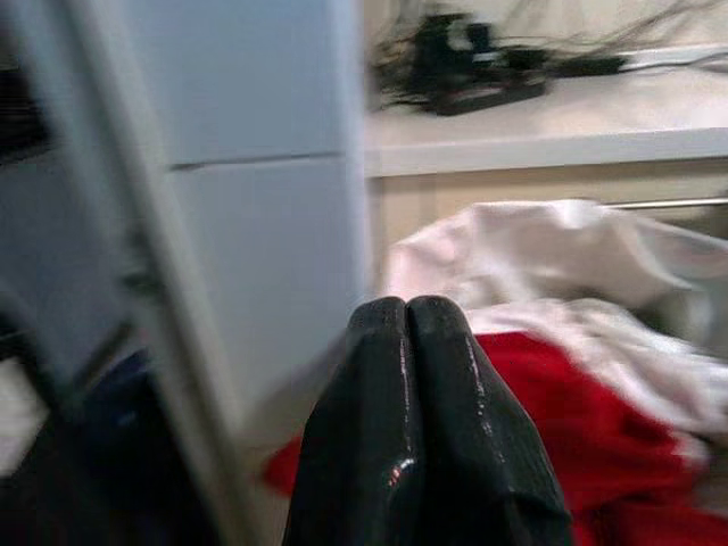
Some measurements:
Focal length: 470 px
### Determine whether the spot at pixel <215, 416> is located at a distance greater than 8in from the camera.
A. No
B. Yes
B

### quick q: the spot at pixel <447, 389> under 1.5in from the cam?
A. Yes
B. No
B

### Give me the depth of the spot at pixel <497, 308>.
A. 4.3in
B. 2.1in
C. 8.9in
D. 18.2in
D

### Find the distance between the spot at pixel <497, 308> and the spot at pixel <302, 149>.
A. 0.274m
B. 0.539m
A

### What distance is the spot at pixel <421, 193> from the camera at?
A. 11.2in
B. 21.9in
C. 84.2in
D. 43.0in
B

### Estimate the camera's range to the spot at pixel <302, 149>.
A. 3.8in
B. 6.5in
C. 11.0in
C

